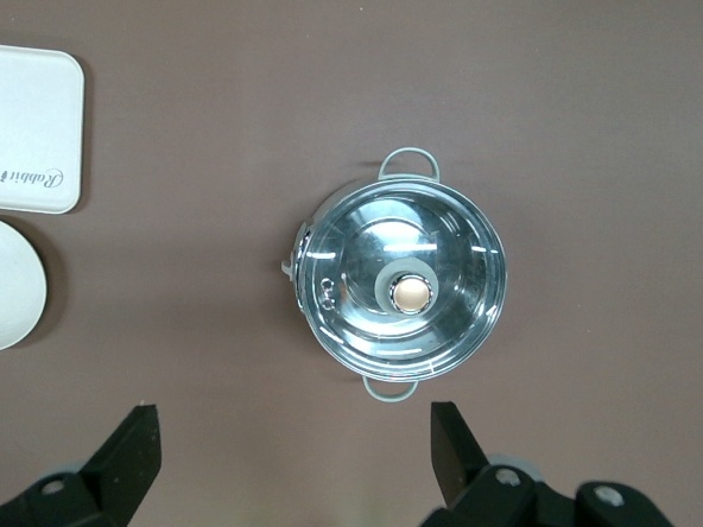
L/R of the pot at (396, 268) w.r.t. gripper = right
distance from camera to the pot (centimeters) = 50.2
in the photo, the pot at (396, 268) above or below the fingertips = above
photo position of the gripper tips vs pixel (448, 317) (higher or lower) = lower
